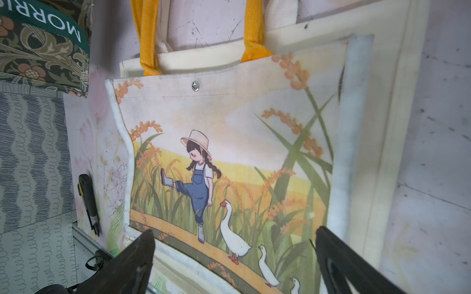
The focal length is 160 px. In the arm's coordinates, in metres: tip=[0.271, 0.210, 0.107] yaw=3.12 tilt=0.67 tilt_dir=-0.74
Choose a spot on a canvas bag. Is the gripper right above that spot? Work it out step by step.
Canvas bag: at (254, 87)
Going straight down, the gripper lands at: (274, 197)
Gap right in the picture ≈ -0.017 m
Gap up in the picture ≈ 0.098 m
Picture right, in the arm's axes = (cos(yaw), sin(yaw)) = (cos(3.12), sin(3.12)) = (-1.000, 0.022)
Picture up, in the arm's axes = (-sin(yaw), cos(yaw)) = (-0.022, -1.000)
Move = gap right × picture right + gap up × picture up = -0.017 × (-1.000, 0.022) + 0.098 × (-0.022, -1.000) = (0.015, -0.098) m
Goal = tip + move = (0.271, 0.210) + (0.015, -0.098) = (0.286, 0.112) m
Distance to move = √(0.015² + (-0.098)²) = 0.099 m
Lined up (within 0.02 m)? 0.099 ≥ 0.02, so no
